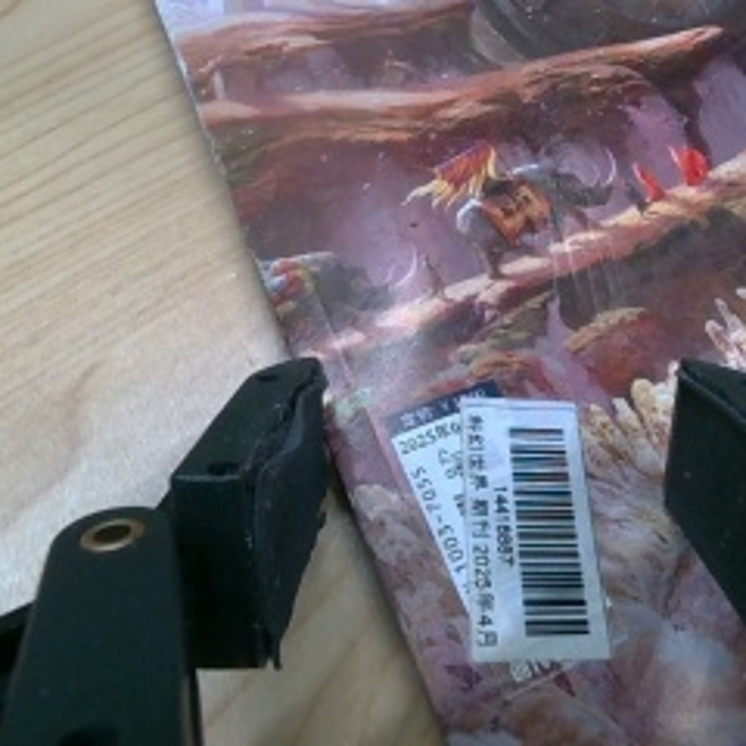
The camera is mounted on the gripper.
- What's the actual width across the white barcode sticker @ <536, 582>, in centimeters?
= 1.8
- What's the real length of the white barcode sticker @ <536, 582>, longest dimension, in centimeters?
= 3.4
